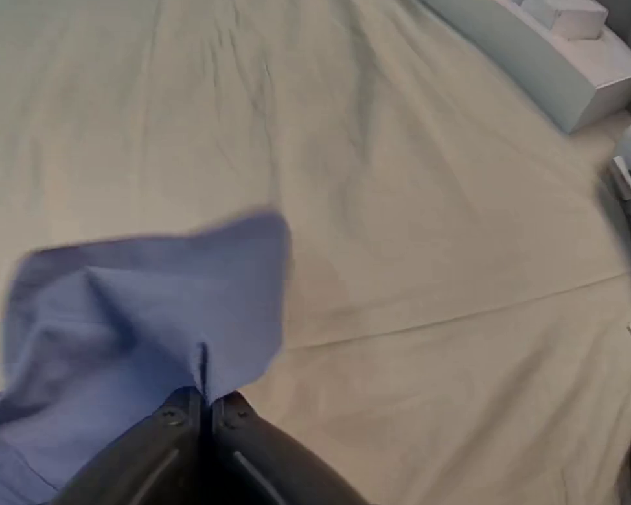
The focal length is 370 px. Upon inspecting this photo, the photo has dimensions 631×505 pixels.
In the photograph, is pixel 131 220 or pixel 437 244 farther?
pixel 437 244

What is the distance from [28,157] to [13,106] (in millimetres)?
90

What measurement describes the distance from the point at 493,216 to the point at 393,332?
0.119 metres

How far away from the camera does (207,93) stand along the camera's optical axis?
27.3cm

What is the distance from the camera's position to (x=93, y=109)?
0.829 feet

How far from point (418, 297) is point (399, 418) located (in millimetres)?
69

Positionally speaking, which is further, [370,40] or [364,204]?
[370,40]

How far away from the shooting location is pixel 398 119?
28.2 centimetres

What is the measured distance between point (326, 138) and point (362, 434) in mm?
194

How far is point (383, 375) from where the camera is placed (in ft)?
0.633

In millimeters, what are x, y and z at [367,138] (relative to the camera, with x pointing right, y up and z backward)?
(41, 83, -268)

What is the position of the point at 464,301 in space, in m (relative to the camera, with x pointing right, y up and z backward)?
(0.092, -0.029, -0.219)

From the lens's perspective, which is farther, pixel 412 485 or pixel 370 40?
pixel 370 40

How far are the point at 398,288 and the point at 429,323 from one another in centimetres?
2.7

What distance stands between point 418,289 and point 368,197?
0.221 ft

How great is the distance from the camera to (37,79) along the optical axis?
0.268 m

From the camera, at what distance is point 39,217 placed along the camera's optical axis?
0.202 metres

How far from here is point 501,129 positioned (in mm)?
298

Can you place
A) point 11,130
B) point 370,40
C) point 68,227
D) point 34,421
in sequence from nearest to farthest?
point 34,421 < point 68,227 < point 11,130 < point 370,40

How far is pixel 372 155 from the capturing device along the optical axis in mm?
260

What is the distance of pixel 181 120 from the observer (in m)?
0.255

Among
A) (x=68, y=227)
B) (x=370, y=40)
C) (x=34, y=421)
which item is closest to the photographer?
(x=34, y=421)

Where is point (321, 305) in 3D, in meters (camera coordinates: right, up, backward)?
(0.004, -0.029, -0.206)
